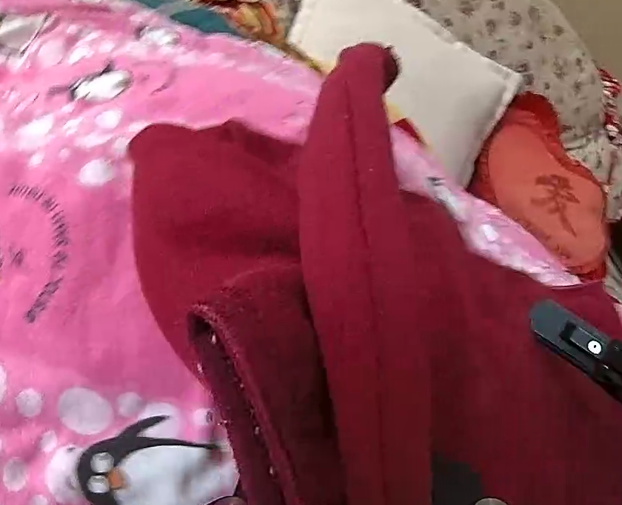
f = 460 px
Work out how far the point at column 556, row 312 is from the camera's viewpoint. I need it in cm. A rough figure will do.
20 cm
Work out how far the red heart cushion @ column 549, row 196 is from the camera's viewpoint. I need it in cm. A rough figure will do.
79 cm
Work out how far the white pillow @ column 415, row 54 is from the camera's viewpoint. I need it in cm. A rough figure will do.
65 cm
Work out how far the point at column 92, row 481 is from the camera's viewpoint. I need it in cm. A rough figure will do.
12 cm
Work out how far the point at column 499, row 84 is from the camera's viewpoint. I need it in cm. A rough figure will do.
73 cm
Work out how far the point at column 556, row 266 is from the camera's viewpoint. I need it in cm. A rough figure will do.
51 cm
